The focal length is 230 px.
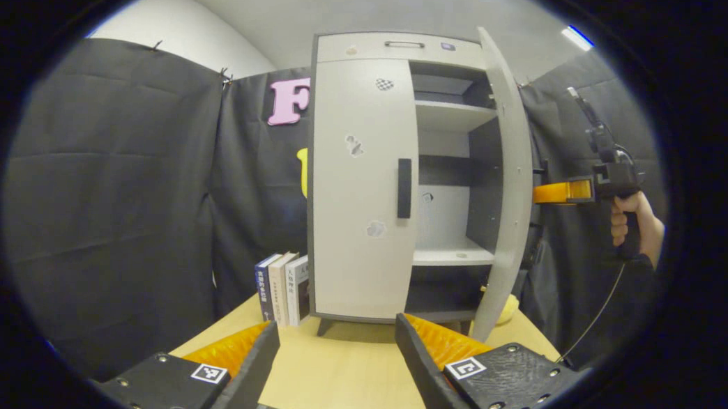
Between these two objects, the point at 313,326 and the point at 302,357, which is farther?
the point at 313,326

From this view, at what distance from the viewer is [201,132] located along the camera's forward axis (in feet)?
2.988

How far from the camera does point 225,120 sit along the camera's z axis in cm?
100.7

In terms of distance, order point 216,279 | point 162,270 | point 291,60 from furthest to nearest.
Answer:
point 291,60 > point 216,279 > point 162,270

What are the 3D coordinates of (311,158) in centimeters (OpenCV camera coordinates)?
(-13.4, -13.7, 55.8)

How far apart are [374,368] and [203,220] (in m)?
1.082

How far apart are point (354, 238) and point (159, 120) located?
1.101 metres

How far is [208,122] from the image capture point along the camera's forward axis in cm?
94.6

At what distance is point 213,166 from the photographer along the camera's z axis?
1.006 meters

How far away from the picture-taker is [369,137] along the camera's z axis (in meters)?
0.540

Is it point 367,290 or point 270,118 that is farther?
point 270,118

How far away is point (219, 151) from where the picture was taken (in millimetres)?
1006

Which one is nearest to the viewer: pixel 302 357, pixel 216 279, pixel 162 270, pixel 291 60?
pixel 302 357

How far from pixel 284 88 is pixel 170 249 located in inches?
44.40

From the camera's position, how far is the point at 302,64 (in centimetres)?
211.3

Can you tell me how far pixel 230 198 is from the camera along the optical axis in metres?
1.035

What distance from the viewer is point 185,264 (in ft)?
2.586

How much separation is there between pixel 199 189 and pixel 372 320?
3.471 feet

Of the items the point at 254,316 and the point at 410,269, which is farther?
the point at 254,316

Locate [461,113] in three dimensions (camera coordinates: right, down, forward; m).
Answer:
(0.304, -0.309, 0.581)

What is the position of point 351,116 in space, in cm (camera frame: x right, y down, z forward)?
(-2.7, -26.2, 53.8)

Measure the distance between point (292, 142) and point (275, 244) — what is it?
613mm

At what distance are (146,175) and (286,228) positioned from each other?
2.561ft
